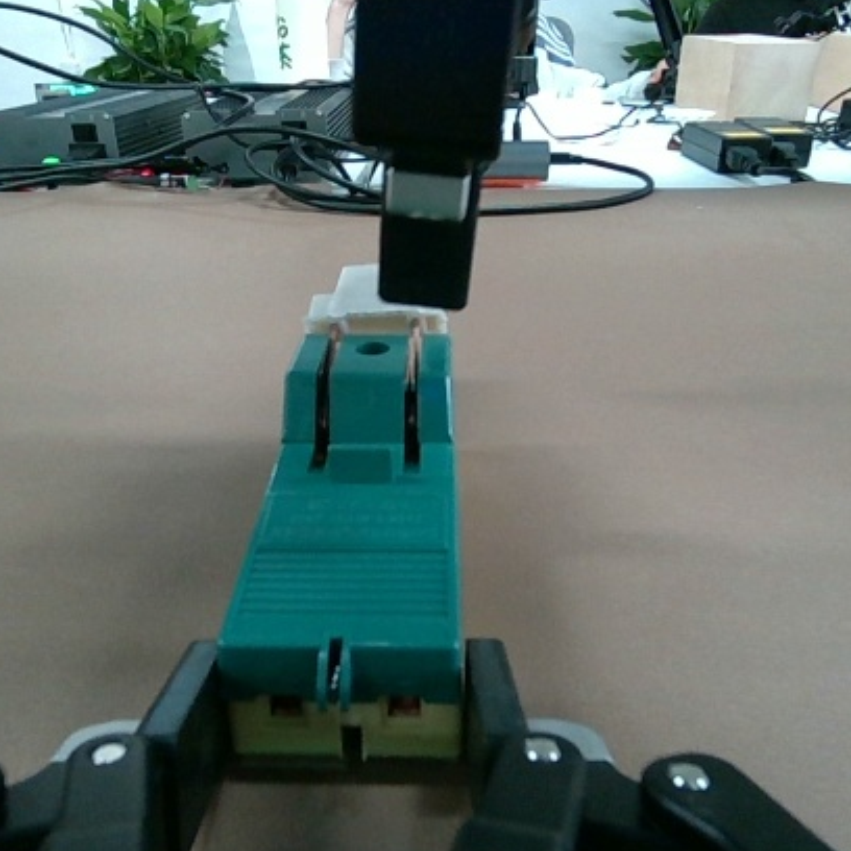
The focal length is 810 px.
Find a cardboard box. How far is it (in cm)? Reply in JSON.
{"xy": [741, 74], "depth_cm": 90.6}
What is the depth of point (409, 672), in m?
0.14
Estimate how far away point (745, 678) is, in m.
0.17
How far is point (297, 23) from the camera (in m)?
1.14
